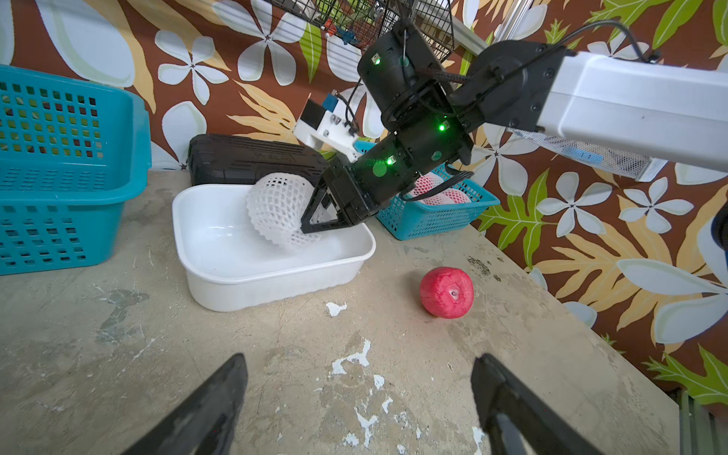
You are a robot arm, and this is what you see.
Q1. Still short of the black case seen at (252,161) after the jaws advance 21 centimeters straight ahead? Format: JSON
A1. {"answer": true}

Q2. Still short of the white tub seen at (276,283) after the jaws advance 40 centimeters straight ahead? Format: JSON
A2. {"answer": false}

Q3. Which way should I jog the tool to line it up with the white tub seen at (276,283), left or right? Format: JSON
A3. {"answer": "left"}

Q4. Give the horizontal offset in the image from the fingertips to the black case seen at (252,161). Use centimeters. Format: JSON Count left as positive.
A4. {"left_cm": 18.0}

